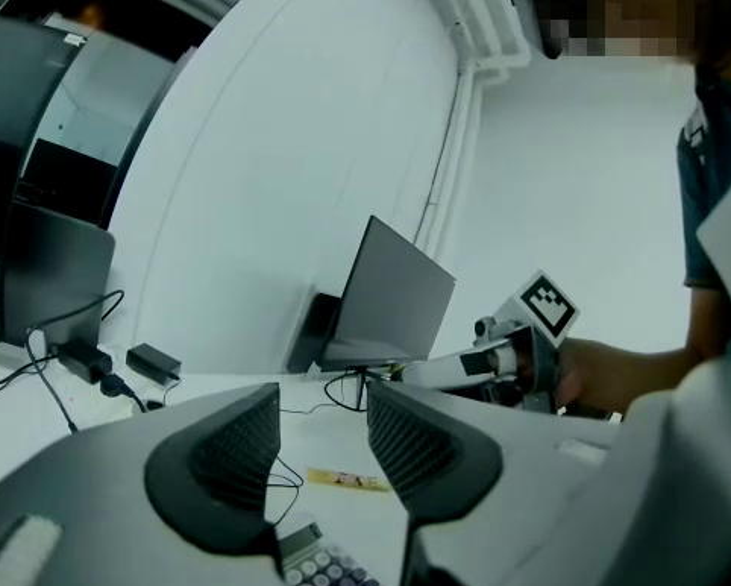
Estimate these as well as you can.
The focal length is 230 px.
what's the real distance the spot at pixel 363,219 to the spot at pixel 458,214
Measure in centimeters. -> ~70.5 centimeters.
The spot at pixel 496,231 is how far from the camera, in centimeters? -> ~116.3 centimeters.
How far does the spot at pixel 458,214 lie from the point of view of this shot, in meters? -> ~1.217 meters.
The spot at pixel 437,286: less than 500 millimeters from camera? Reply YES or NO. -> NO.
